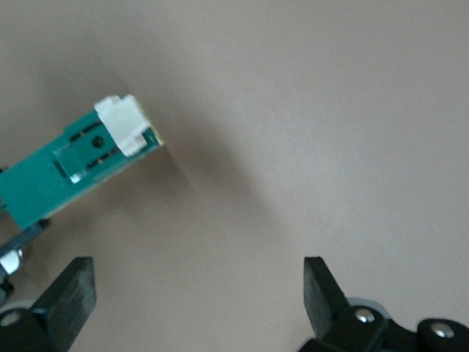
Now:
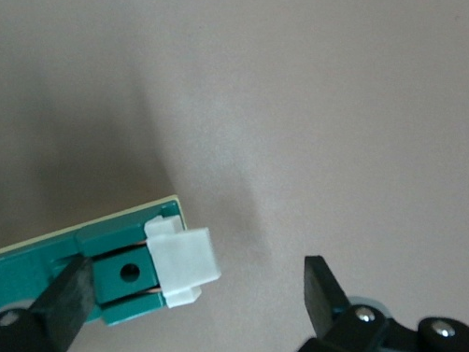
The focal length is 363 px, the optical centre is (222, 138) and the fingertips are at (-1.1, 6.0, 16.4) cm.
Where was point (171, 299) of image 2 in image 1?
[124, 149]
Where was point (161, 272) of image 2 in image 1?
[113, 134]
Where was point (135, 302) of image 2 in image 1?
[106, 160]
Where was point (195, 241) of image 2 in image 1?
[126, 106]
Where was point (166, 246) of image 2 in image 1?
[111, 115]
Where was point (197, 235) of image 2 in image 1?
[126, 102]
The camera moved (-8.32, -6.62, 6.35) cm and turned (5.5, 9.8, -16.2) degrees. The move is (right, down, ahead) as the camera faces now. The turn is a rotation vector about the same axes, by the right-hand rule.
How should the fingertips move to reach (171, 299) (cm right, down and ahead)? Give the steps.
Match in image 1: (124, 149)
Lens distortion: small
With the camera's turn undone = (124, 149) rotated by (-5.5, -9.8, 16.2) degrees = (50, 147)
Shift in y = 147 - 299 = -152 px
Pixels from centre = 147 - 138 = 9 px
Depth = (focal length * move down - pixels from centre * move ahead) / shift = (363 * (-6.62) - 9 * 6.35) / (-152) = (-2403.06 - 57.15) / (-152) = -2460.21 / (-152) = 16.2 cm
Right of the camera = (x - centre x) * depth / focal length = (171 - 222) * 16.2 / 363 = -2.3 cm
Down from the camera = (y - centre y) * depth / focal length = (299 - 138) * 16.2 / 363 = 7.2 cm
From the fingertips = (right, down, depth) - fingertips = (-2.3, 7.2, 16.2) - (-1.1, 6.0, 16.4) = (-1.2, 1.2, -0.2) cm
Would the fingertips close on that exact spot? maybe
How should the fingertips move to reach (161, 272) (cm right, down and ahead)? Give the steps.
Match in image 1: (113, 134)
Lens distortion: small
With the camera's turn undone = (113, 134) rotated by (-5.5, -9.8, 16.2) degrees = (43, 128)
Shift in y = 128 - 272 = -144 px
Pixels from centre = 128 - 138 = -10 px
Depth = (focal length * move down - pixels from centre * move ahead) / shift = (363 * (-6.62) - (-10) * 6.35) / (-144) = (-2403.06 - (-63.5)) / (-144) = -2339.56 / (-144) = 16.2 cm
Right of the camera = (x - centre x) * depth / focal length = (161 - 222) * 16.2 / 363 = -2.7 cm
Down from the camera = (y - centre y) * depth / focal length = (272 - 138) * 16.2 / 363 = 6.0 cm
From the fingertips = (right, down, depth) - fingertips = (-2.7, 6.0, 16.2) - (-1.1, 6.0, 16.4) = (-1.6, 0.0, -0.2) cm
Would the fingertips close on that exact spot? yes
